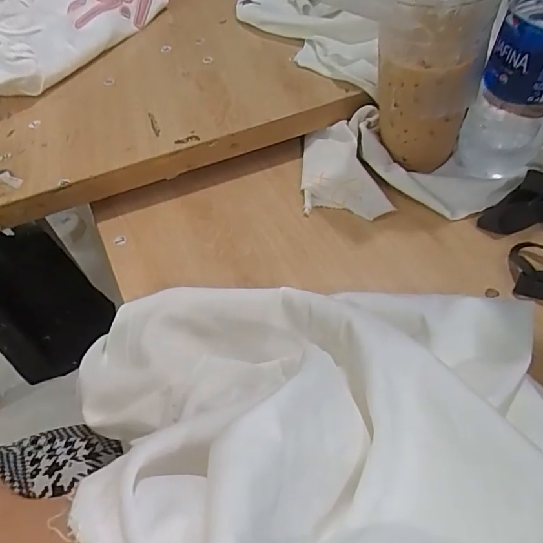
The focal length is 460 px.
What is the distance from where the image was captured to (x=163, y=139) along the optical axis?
41.7 cm

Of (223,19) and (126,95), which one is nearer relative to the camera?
(126,95)

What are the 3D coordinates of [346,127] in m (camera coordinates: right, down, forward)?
(0.070, -0.135, 0.429)

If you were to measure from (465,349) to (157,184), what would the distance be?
305mm

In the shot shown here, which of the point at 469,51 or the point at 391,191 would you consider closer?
the point at 469,51

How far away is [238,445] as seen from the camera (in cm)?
14.2

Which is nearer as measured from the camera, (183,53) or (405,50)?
(405,50)

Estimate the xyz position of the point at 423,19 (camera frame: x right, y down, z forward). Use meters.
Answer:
(0.098, -0.163, 0.296)

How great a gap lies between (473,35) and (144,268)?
29.9 centimetres

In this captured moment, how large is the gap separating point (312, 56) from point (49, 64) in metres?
0.28

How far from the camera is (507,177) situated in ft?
1.27

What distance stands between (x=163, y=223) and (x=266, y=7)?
29.9 centimetres

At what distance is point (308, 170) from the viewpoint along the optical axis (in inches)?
16.48

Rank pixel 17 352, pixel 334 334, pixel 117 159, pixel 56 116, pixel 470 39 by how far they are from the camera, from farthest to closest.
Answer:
pixel 17 352
pixel 56 116
pixel 117 159
pixel 470 39
pixel 334 334

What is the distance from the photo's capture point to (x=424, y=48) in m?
0.31

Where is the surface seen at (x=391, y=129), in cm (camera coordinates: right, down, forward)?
(10.1, -12.0, 38.6)

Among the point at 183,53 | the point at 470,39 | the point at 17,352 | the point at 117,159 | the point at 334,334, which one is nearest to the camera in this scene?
the point at 334,334

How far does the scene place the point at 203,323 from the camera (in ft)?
0.99

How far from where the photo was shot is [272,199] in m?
0.41

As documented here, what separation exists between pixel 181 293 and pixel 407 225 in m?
0.19

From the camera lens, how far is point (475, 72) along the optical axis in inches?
13.22

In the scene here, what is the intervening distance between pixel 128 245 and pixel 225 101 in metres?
0.17

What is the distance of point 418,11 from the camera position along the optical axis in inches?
11.53
